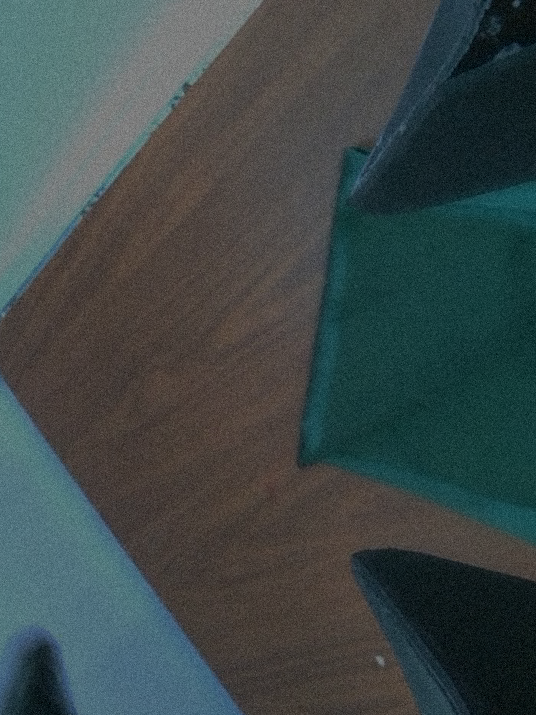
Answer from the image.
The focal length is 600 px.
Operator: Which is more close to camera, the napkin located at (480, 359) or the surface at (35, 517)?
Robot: The napkin located at (480, 359).
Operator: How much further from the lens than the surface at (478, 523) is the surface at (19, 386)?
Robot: About 22 cm.
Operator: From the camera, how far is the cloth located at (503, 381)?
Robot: About 40 cm.
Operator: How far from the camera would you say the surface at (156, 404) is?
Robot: About 57 cm.
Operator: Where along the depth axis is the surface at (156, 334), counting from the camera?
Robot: About 55 cm.
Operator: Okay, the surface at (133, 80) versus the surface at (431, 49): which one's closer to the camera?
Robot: The surface at (431, 49).
